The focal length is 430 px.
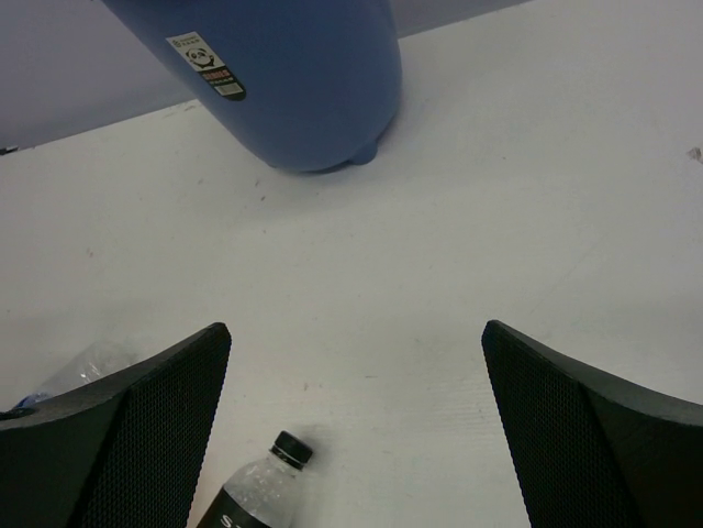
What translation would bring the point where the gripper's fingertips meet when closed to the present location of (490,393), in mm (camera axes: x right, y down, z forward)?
(105, 80, 194)

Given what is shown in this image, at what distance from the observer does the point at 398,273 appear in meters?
0.414

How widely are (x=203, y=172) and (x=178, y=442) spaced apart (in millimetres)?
515

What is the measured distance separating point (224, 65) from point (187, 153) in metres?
0.297

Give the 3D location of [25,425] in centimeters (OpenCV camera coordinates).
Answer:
(-5.0, 2.3, 6.4)

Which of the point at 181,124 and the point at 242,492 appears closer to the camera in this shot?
the point at 242,492

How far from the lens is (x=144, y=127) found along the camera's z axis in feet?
2.142

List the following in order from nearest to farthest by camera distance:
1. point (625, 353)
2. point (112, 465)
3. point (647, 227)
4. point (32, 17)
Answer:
point (112, 465)
point (625, 353)
point (647, 227)
point (32, 17)

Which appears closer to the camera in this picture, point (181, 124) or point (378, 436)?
point (378, 436)

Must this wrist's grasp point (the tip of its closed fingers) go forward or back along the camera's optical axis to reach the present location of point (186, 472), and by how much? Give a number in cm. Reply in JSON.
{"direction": "back", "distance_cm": 3.9}

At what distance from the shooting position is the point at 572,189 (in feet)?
1.279

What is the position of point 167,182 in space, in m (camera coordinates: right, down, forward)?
(-0.261, -0.120, 0.581)

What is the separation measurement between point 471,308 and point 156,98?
1.955 ft

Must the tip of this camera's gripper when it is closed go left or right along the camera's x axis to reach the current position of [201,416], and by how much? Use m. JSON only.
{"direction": "left", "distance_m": 0.044}

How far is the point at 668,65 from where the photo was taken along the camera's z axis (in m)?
0.409

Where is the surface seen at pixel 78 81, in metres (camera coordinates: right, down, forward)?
(-0.430, -0.288, 0.651)

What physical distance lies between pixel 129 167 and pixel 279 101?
1.223ft

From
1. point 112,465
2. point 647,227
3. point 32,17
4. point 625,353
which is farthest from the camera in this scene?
point 32,17

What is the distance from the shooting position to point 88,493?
0.234ft

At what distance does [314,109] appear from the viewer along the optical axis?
1.242ft

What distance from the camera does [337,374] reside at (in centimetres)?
39.2

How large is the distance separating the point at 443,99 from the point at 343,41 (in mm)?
181

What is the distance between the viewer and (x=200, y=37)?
0.995 feet

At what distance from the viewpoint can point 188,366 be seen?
4.45 inches

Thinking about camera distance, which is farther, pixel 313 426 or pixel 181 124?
pixel 181 124

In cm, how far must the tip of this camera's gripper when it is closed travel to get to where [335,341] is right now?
26.2

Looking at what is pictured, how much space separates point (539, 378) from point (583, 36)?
48.6 centimetres
